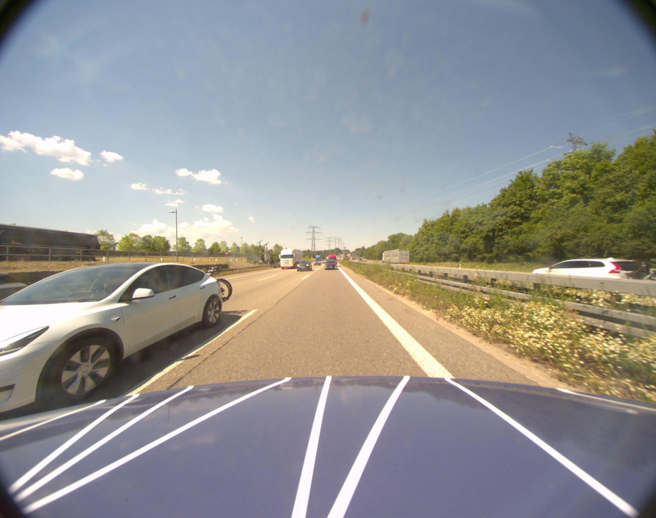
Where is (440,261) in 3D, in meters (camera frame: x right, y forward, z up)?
(28.01, 58.19, 0.07)

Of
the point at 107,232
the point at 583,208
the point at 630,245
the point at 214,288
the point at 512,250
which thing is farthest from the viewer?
the point at 107,232

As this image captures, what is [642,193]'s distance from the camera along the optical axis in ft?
71.2

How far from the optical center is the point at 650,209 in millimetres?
18654

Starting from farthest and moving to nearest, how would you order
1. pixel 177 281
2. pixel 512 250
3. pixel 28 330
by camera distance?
1. pixel 512 250
2. pixel 177 281
3. pixel 28 330

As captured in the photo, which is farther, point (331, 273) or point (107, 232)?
point (107, 232)

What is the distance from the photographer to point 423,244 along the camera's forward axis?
2629 inches

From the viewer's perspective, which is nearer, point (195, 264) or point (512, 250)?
point (195, 264)

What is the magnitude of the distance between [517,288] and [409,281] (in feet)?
15.4

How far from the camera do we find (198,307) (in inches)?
199

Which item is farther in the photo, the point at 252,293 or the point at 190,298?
the point at 252,293

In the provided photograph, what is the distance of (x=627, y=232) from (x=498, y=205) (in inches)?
740

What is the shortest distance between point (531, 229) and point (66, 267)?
48.3 m

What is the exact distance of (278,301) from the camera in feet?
31.0

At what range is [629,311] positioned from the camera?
12.5 ft

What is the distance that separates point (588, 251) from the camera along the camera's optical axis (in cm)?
2240

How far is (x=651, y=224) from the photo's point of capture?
1915 cm

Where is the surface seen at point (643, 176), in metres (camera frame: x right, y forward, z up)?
(30.41, 22.28, 8.18)

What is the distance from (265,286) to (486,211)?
4403cm

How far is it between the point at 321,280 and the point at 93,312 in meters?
15.6

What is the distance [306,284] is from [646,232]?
2868cm

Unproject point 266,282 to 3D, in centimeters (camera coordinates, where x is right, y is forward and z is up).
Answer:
(-487, 1786, -165)

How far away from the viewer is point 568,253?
1011 inches
